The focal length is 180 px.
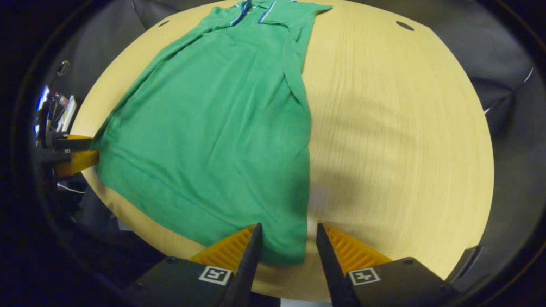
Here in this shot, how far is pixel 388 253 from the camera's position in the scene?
0.110 m

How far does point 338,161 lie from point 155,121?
218 millimetres

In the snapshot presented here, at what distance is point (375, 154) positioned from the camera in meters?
0.141

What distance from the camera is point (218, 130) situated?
6.50 inches

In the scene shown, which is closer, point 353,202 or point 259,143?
point 353,202

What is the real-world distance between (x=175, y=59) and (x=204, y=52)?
59mm

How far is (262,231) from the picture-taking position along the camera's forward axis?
0.132 meters

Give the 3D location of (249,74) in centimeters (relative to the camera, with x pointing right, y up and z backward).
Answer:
(-3.0, 10.4, -18.4)

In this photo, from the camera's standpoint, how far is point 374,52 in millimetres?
181

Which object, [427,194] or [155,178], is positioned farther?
[155,178]

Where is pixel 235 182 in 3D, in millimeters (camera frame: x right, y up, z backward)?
(-33, -28, -148)

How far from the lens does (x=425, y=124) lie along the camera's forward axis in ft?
0.459

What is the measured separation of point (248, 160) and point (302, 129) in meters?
0.058

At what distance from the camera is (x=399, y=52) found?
0.177 m

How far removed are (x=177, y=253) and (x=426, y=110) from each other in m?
0.347

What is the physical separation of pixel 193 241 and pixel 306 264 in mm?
111

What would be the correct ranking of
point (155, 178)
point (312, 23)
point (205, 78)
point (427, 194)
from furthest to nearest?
point (312, 23) > point (205, 78) > point (155, 178) > point (427, 194)

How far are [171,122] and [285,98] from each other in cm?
13.4

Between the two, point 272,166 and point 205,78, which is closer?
point 272,166

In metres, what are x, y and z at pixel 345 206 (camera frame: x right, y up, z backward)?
(0.061, -0.051, -0.132)

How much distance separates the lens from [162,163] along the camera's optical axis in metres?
0.162

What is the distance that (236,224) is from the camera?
0.137 metres

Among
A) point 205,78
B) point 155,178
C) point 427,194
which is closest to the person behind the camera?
point 427,194
